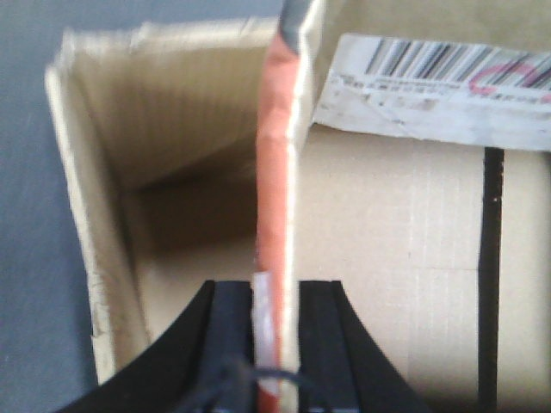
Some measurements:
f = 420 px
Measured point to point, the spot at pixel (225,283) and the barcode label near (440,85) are 101 mm apart.
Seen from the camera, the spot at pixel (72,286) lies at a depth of 325 mm.
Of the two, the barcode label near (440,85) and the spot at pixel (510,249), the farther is the spot at pixel (510,249).
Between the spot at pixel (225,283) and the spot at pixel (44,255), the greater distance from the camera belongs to the spot at pixel (44,255).
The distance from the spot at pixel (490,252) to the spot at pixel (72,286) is 292 mm.
